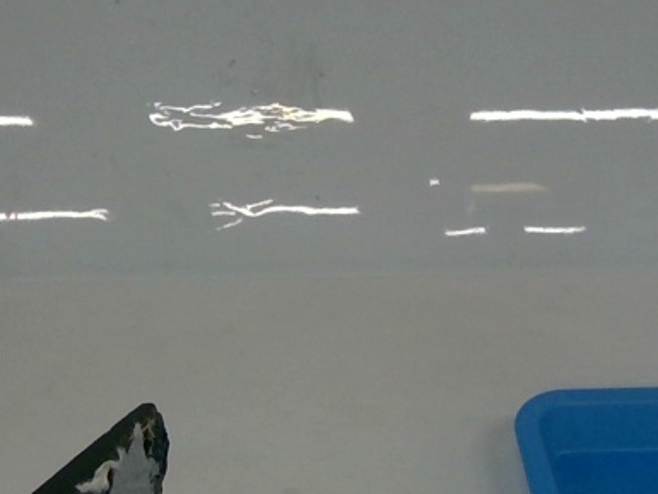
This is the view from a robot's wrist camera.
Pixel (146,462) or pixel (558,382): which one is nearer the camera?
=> pixel (146,462)
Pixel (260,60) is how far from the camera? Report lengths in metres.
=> 0.596
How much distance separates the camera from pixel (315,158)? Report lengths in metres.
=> 0.606
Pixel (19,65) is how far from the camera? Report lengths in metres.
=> 0.610
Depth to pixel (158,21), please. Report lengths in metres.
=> 0.597
